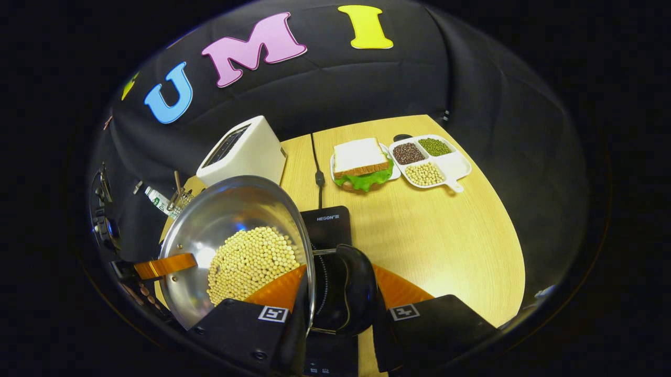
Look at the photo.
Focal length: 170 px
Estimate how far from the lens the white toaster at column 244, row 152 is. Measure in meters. 0.275 m.
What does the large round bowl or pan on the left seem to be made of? It seems to be made of shiny metal, probably stainless steel.
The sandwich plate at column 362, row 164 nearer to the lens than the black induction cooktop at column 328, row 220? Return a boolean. False
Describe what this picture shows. A fisheye view from a gripper shows a metal pan of pale beans, a sandwich, a white toaster-like appliance and a divided dish of beans, with colourful letters on a black backdrop behind them.
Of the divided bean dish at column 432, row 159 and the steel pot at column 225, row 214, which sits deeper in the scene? The divided bean dish.
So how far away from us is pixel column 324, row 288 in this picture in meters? 0.175 m.
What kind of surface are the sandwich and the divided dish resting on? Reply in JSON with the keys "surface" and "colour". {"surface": "wooden table", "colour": "light brown"}
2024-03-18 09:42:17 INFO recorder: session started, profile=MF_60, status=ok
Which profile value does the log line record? The log line records the profile value MF_60.
